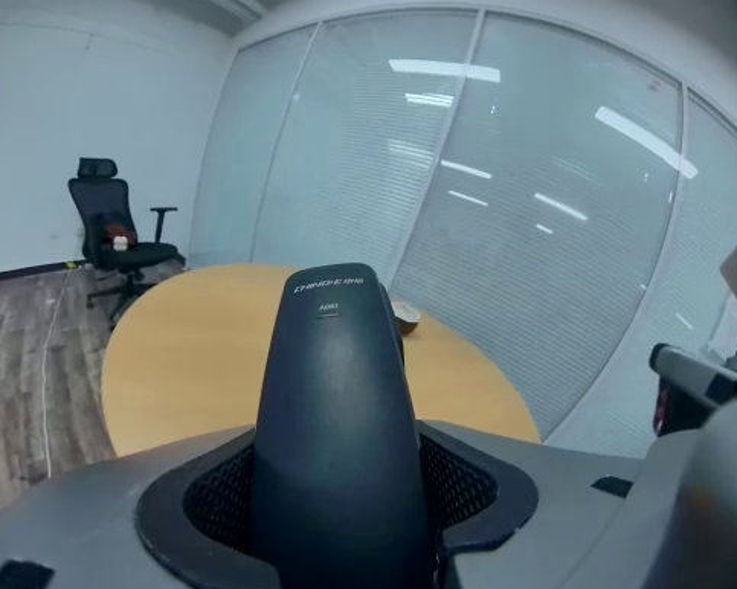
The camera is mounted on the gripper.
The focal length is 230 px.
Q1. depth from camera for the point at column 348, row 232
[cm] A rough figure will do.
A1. Its depth is about 118 cm.

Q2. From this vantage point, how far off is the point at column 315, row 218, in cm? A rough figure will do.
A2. It's roughly 124 cm from the lens.

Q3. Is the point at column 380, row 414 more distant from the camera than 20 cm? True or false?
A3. false

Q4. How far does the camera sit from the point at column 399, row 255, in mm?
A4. I'd estimate 1094 mm.

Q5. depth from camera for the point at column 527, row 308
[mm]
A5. It's about 895 mm away.

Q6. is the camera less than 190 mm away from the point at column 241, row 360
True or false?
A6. false

